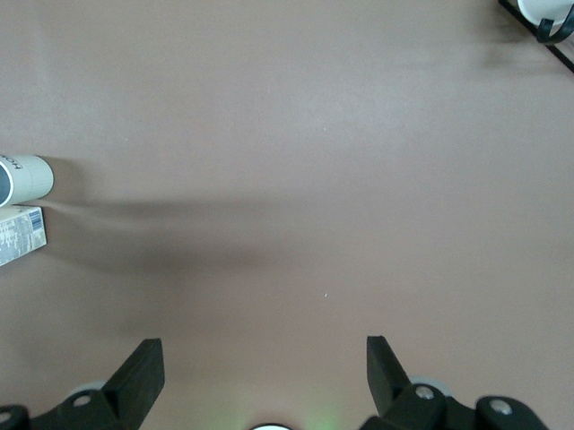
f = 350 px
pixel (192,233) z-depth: 62.0 centimeters
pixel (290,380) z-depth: 67.1 centimeters
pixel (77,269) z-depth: 64.0 centimeters
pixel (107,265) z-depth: 63.6 centimeters
